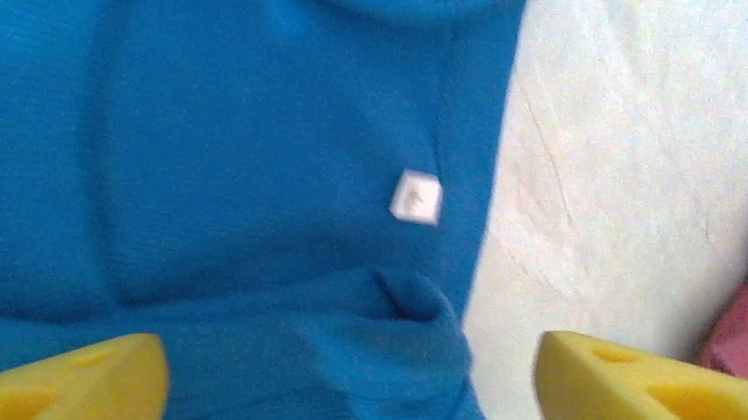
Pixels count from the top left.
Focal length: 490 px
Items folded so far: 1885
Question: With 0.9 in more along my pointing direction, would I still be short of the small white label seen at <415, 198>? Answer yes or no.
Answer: yes

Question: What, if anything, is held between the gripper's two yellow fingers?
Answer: Nothing is held between the fingers; they are wide open.

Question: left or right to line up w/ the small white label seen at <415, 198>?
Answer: right

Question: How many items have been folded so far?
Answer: So far, 1885 items have been folded.

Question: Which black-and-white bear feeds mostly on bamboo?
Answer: The giant panda

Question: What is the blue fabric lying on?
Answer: A whitish surface

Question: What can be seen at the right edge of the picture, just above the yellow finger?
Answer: It is part of something dark pink or reddish.

